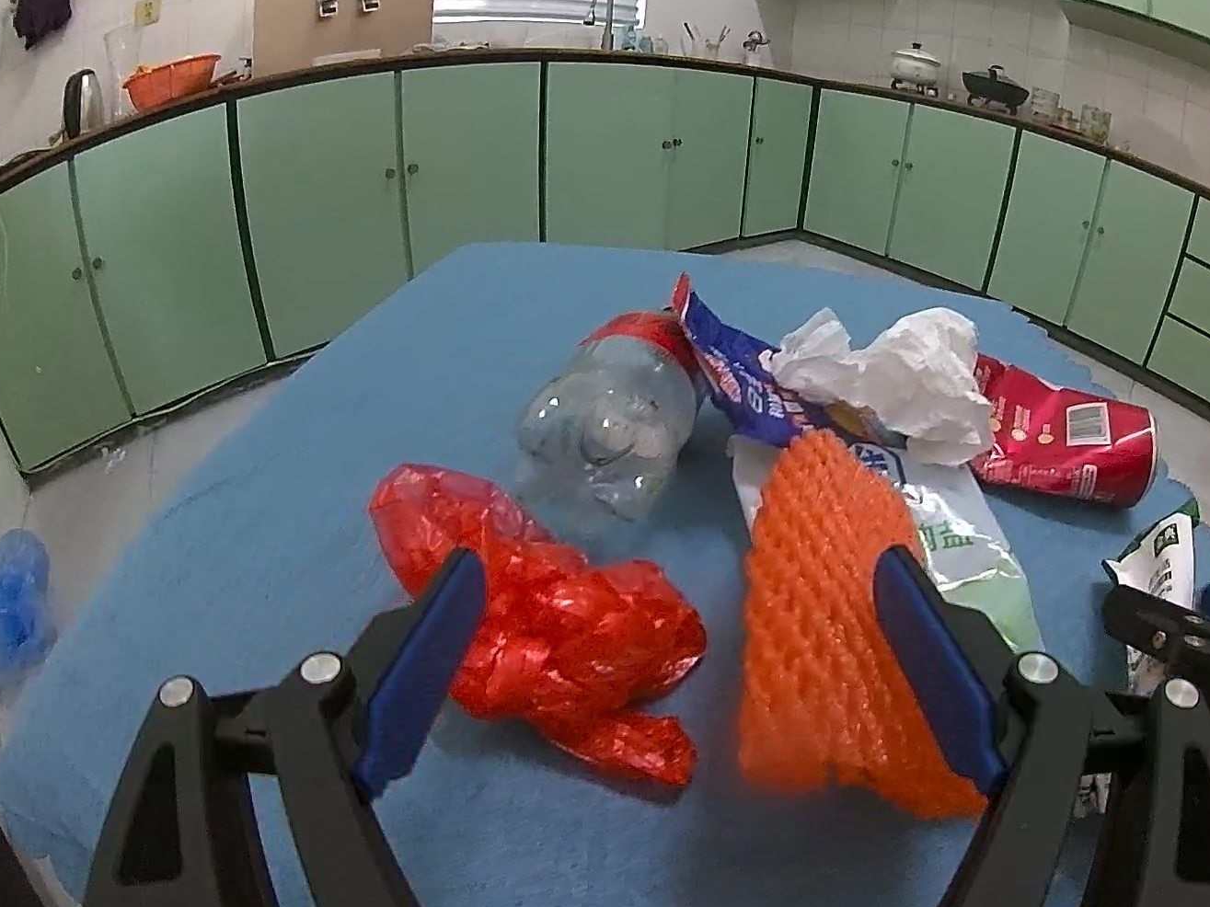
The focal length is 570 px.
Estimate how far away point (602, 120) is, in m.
1.560
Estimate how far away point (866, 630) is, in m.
0.125
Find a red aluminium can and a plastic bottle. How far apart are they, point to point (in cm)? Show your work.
Red aluminium can: at (1073, 442), depth ≈ 24.3 cm
Plastic bottle: at (603, 430), depth ≈ 18.8 cm
Offset in the image plane ≈ 22.8 cm
Depth offset = 24.3 − 18.8 = 5.5 cm
Straight-line distance = √(offset in the image plane² + depth offset²) = √(22.8² + 5.5²) = 23.5 cm
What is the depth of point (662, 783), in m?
0.135
